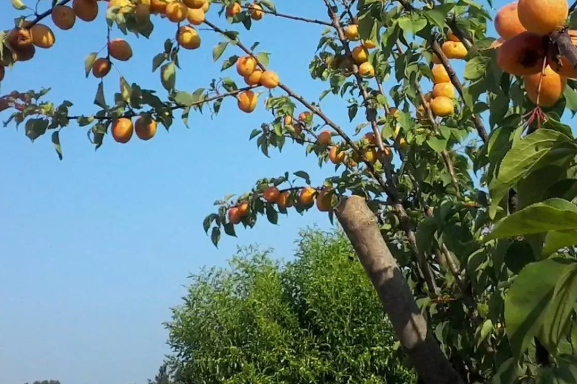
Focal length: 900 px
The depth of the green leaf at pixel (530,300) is 511 millimetres.
